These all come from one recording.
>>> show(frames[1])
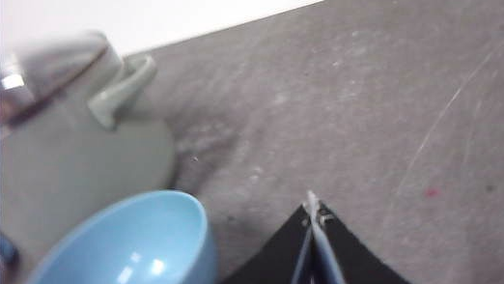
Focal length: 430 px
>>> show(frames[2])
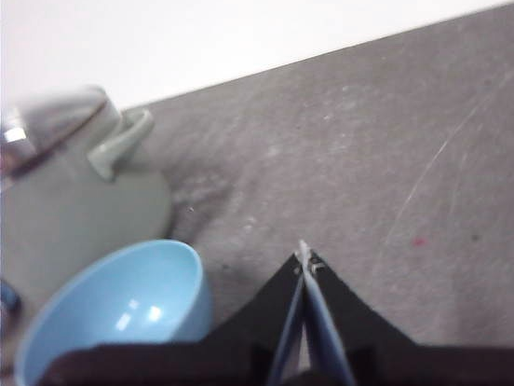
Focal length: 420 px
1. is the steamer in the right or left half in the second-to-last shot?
left
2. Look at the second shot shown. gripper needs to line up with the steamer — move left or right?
left
